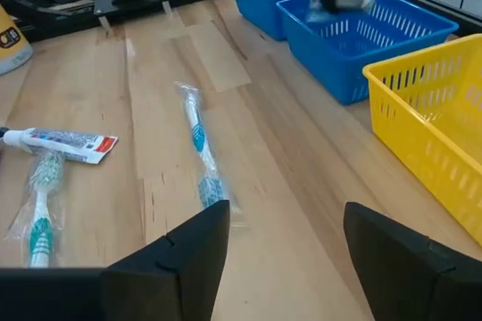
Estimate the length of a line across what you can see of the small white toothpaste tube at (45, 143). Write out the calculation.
Physical span ≈ 10.4 cm
Edge pixels: (3, 138), (109, 151)
Apparent span = √((109 − 3)² + (151 − 138)²) = 107 px
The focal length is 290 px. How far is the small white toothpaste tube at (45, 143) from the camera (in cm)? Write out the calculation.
Distance = focal length × physical span / apparent span = 290 × 10.4 / 107 = 28.2 cm
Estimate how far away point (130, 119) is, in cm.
30.2
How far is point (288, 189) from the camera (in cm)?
21.9
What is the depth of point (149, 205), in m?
0.223
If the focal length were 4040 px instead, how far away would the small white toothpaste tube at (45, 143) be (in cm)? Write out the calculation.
Distance = focal length × physical span / apparent span = 4040 × 10.4 / 107 = 392.7 cm
